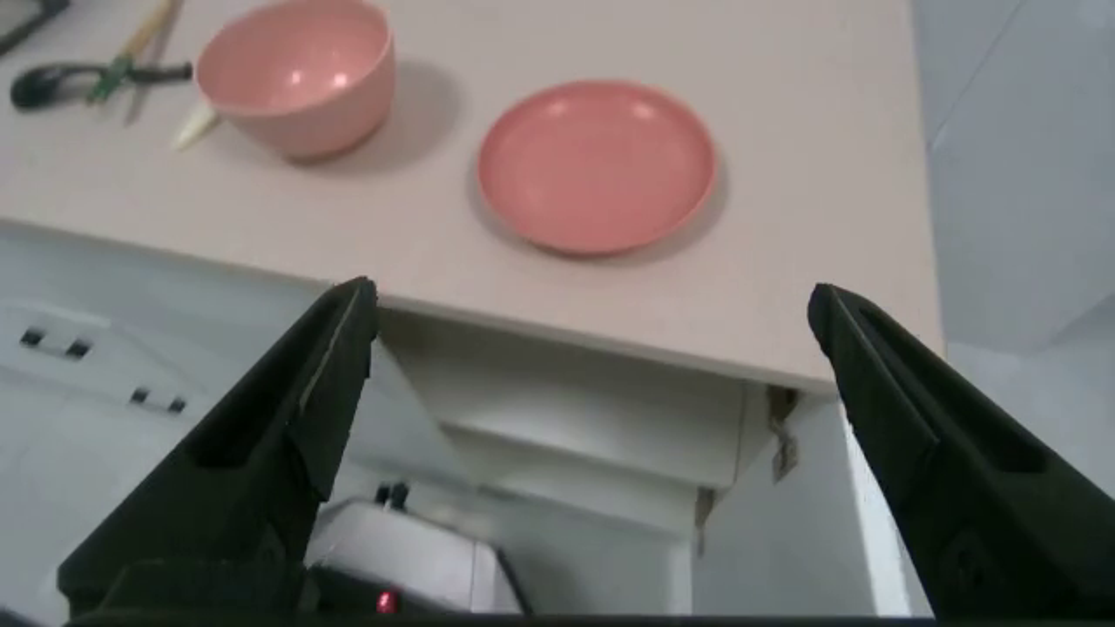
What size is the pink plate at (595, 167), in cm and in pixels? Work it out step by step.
Actual span ≈ 17.6 cm
Edge pixels: (478, 167), (715, 167)
Apparent span = 715 − 478 = 237 px
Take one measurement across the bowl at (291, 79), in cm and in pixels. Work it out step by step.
Actual span ≈ 14.7 cm
Edge pixels: (197, 79), (394, 79)
Apparent span = 394 − 197 = 197 px
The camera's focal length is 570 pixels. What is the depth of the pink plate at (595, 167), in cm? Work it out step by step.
Depth = focal length × actual span / apparent span = 570 × 17.6 / 237 = 42.3 cm
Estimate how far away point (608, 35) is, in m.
0.56
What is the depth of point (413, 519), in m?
0.89
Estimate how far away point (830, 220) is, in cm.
41.8
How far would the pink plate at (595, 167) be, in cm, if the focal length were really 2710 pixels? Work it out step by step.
Depth = focal length × actual span / apparent span = 2710 × 17.6 / 237 = 201.2 cm
